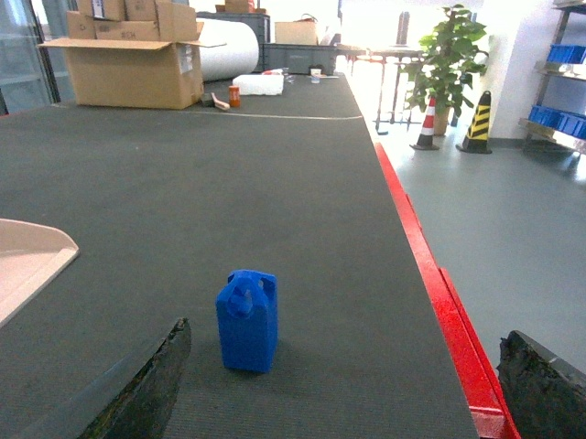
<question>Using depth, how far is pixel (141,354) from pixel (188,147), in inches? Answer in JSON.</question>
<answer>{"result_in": 39.0}</answer>
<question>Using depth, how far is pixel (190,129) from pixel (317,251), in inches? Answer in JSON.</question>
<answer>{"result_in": 32.1}</answer>
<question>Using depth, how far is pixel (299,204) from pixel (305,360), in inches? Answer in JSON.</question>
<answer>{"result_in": 15.3}</answer>
